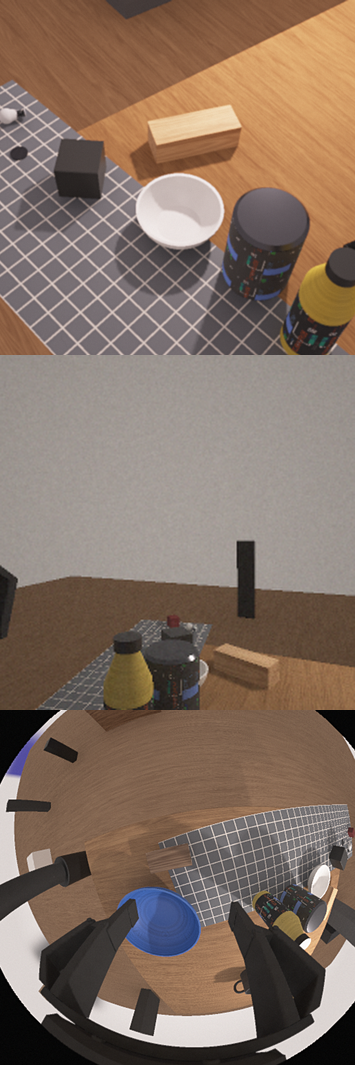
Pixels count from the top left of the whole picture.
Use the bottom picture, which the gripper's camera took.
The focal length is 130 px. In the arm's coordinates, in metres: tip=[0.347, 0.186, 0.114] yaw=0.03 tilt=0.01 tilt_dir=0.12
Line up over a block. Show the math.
Block: pixel (169, 858)
Going straight down, the gripper lands at: (187, 874)
Offset right in the image ≈ -0.028 m
Offset up in the image ≈ 0.037 m
Image right, in the arm's axes = (cos(yaw), sin(yaw)) = (cos(0.03), sin(0.03)) = (1.000, 0.030)
Image up, in the arm's axes = (-sin(yaw), cos(yaw)) = (-0.030, 1.000)
Move = offset right * image right + offset up * image up = -0.028 * (1.000, 0.030) + 0.037 * (-0.030, 1.000) = (-0.029, 0.036) m
New position = tip + move = (0.347, 0.186) + (-0.029, 0.036) = (0.318, 0.222) m
Distance to move = sqrt((-0.029)^2 + 0.036^2) = 0.046 m
Lined up to begin with (within 0.02 m)? 0.046 >= 0.02, so no
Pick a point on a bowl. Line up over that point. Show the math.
Bowl: pixel (163, 922)
Going straight down, the gripper lands at: (187, 874)
Offset right in the image ≈ -0.053 m
Offset up in the image ≈ -0.110 m
Image right, in the arm's axes = (cos(yaw), sin(yaw)) = (cos(0.03), sin(0.03)) = (1.000, 0.030)
Image up, in the arm's axes = (-sin(yaw), cos(yaw)) = (-0.030, 1.000)
Move = offset right * image right + offset up * image up = -0.053 * (1.000, 0.030) + (-0.110) * (-0.030, 1.000) = (-0.050, -0.112) m
New position = tip + move = (0.347, 0.186) + (-0.050, -0.112) = (0.297, 0.074) m
Distance to move = sqrt((-0.050)^2 + (-0.112)^2) = 0.123 m
Lined up to begin with (within 0.02 m)? 0.123 >= 0.02, so no
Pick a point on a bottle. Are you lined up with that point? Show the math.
Bottle: pixel (280, 917)
Going straight down, the gripper lands at: (187, 874)
Offset right in the image ≈ 0.155 m
Offset up in the image ≈ -0.042 m
Image right, in the arm's axes = (cos(yaw), sin(yaw)) = (cos(0.03), sin(0.03)) = (1.000, 0.030)
Image up, in the arm's axes = (-sin(yaw), cos(yaw)) = (-0.030, 1.000)
Move = offset right * image right + offset up * image up = 0.155 * (1.000, 0.030) + (-0.042) * (-0.030, 1.000) = (0.156, -0.037) m
New position = tip + move = (0.347, 0.186) + (0.156, -0.037) = (0.503, 0.149) m
Distance to move = sqrt(0.156^2 + (-0.037)^2) = 0.160 m
Lined up (within 0.02 m)? 0.160 >= 0.02, so no
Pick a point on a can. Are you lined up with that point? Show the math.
Can: pixel (305, 907)
Going straight down, the gripper lands at: (187, 874)
Offset right in the image ≈ 0.230 m
Offset up in the image ≈ -0.036 m
Image right, in the arm's axes = (cos(yaw), sin(yaw)) = (cos(0.03), sin(0.03)) = (1.000, 0.030)
Image up, in the arm's axes = (-sin(yaw), cos(yaw)) = (-0.030, 1.000)
Move = offset right * image right + offset up * image up = 0.230 * (1.000, 0.030) + (-0.036) * (-0.030, 1.000) = (0.231, -0.029) m
New position = tip + move = (0.347, 0.186) + (0.231, -0.029) = (0.578, 0.157) m
Distance to move = sqrt(0.231^2 + (-0.029)^2) = 0.233 m
Lined up (within 0.02 m)? 0.233 >= 0.02, so no
